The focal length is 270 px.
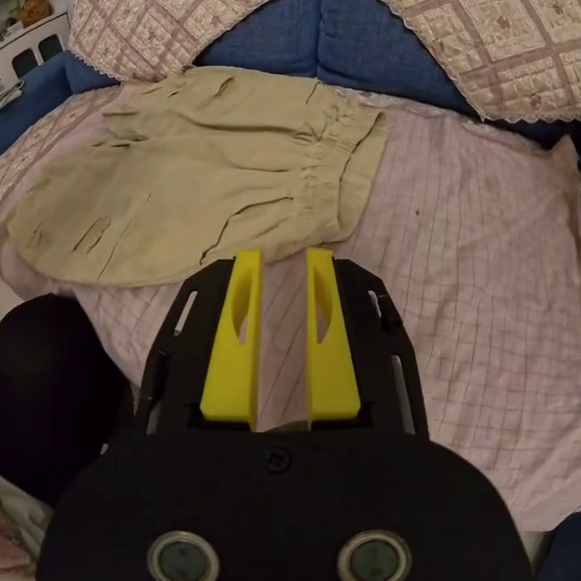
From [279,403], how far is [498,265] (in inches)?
12.16

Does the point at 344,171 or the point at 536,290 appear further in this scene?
the point at 344,171

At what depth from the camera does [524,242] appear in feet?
0.956

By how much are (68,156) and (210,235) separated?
1.711ft

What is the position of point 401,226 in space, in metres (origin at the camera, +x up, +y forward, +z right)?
(0.078, 0.316, 0.143)

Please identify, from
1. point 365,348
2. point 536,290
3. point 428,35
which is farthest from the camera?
point 428,35

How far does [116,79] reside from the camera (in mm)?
623

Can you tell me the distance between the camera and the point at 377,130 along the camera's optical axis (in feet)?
1.362

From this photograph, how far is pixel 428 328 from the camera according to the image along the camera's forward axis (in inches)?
10.11

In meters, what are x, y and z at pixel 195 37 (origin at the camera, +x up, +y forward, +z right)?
(0.635, 0.460, -0.255)

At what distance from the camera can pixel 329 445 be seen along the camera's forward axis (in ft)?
0.171

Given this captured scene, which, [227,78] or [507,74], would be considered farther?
[227,78]

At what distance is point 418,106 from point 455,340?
0.516 metres

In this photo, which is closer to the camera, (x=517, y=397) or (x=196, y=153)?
(x=517, y=397)

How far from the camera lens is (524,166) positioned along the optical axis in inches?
14.32

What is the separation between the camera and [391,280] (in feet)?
0.930

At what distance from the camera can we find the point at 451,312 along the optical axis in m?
0.259

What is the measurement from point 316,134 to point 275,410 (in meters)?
0.424

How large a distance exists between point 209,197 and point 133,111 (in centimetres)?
44.6

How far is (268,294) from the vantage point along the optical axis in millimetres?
287

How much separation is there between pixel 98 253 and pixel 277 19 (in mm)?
638

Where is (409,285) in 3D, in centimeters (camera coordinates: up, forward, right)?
(0.3, 28.0, 13.2)

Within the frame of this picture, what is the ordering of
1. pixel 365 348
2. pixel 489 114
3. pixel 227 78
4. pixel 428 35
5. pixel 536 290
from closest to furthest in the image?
1. pixel 365 348
2. pixel 536 290
3. pixel 428 35
4. pixel 489 114
5. pixel 227 78
